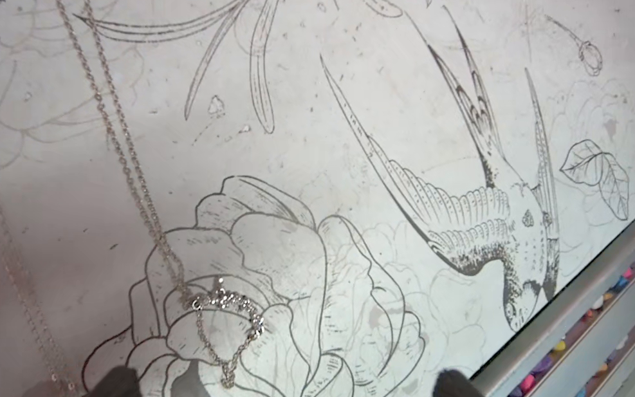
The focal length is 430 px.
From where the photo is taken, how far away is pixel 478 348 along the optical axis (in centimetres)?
22.5

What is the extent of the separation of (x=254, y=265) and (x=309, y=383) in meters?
0.051

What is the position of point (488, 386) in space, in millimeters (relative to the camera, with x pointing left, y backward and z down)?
(-81, -226, 83)

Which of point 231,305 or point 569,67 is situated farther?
point 569,67

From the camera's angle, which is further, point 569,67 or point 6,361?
point 569,67

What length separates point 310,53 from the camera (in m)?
0.179

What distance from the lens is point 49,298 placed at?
0.137 metres

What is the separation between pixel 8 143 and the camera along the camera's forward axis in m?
0.129

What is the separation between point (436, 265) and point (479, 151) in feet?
0.196

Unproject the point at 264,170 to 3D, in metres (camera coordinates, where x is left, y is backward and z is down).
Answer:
(0.022, -0.170, -0.011)

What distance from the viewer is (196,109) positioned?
15.7 cm

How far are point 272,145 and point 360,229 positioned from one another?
53mm

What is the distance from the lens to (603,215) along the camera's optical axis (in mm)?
273

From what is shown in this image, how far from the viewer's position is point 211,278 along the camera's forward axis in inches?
6.35

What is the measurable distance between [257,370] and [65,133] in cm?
10.6

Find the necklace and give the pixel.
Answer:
(121, 148)

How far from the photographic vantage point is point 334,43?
18.5 centimetres

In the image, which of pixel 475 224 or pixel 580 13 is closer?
pixel 475 224
